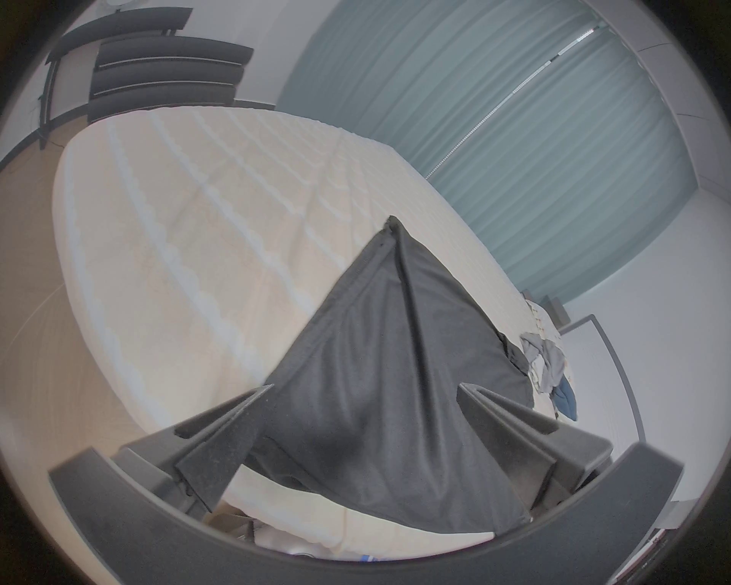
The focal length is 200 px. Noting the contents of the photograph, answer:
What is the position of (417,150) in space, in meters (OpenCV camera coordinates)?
(0.415, -1.103, 1.304)

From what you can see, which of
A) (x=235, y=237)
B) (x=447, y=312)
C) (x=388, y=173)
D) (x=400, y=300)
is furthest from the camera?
(x=388, y=173)

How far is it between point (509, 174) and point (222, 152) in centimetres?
168.1

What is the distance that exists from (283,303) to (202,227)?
0.110 m

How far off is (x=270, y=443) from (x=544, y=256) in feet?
6.599

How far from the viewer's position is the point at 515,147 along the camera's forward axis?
97.5cm

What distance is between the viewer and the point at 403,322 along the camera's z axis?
0.248m

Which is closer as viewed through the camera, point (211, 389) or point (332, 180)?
point (211, 389)

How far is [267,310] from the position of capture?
15.6 centimetres

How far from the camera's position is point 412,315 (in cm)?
26.7

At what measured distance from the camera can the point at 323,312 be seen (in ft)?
0.603

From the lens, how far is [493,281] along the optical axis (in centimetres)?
74.8

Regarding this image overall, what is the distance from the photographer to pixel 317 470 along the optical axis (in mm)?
110

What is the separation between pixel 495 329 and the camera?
45.2cm

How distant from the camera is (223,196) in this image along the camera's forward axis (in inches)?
7.07

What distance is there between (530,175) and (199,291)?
182.2 cm

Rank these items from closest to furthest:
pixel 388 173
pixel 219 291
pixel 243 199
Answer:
pixel 219 291 → pixel 243 199 → pixel 388 173

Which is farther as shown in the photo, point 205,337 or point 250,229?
point 250,229

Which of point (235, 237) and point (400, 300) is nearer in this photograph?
point (235, 237)

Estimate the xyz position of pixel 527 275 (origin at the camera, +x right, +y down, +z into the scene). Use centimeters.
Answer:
(144.3, -15.1, 144.0)

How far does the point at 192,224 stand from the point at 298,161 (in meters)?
0.250

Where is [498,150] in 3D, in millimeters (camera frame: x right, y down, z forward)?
(960, -1016, 1044)

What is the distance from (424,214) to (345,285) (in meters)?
0.487
